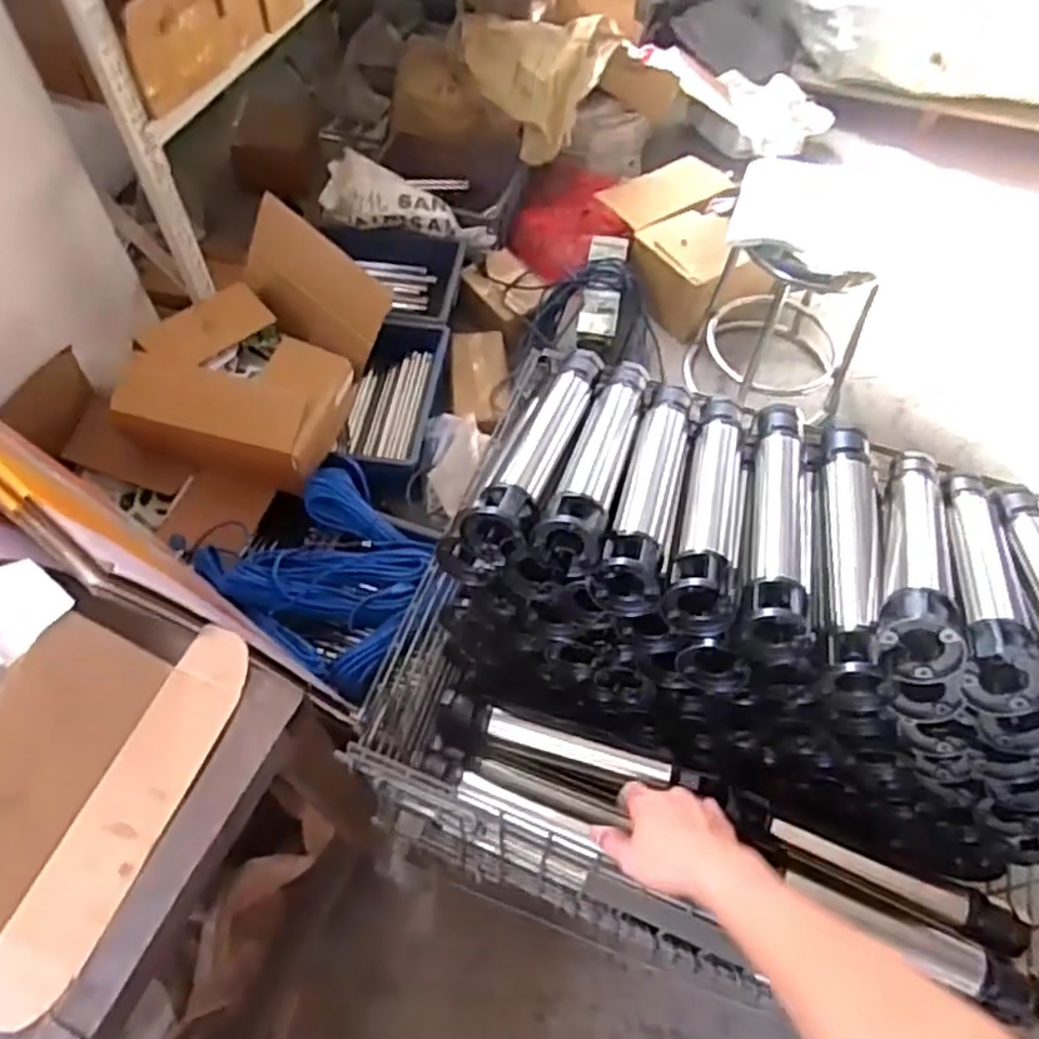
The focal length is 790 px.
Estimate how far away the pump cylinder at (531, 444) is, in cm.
95.3
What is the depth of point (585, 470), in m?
0.910
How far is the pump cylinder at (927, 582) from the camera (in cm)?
87.0
